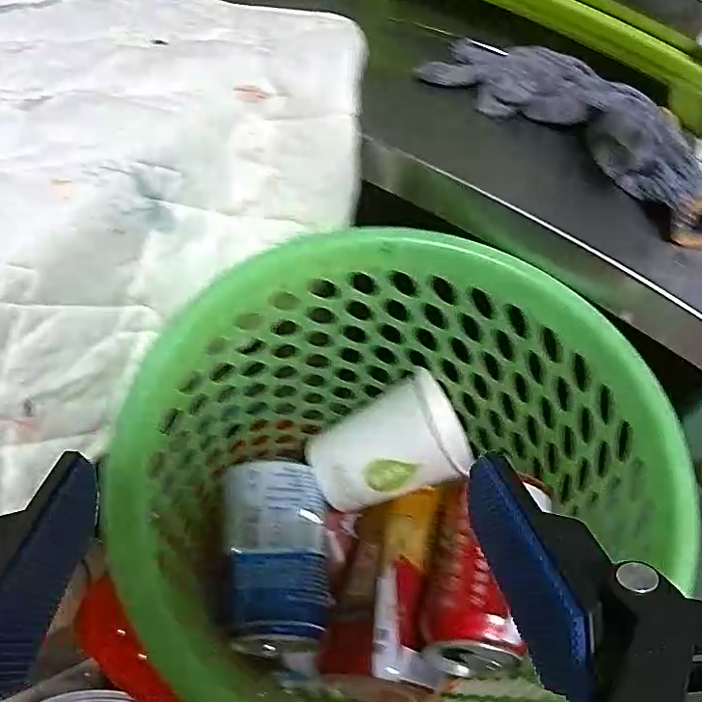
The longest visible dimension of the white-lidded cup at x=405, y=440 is 89 mm.
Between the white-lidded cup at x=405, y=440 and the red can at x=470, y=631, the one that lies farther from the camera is the white-lidded cup.
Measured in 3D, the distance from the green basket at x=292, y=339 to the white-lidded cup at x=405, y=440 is 86 mm.
